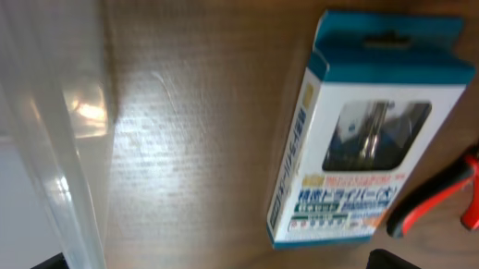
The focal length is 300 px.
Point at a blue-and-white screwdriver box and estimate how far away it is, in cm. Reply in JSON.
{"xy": [386, 78], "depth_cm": 13.6}
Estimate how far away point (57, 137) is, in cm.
15.7
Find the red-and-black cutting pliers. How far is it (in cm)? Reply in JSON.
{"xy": [477, 166], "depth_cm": 19.9}
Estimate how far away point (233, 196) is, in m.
0.203
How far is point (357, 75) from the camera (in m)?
0.134
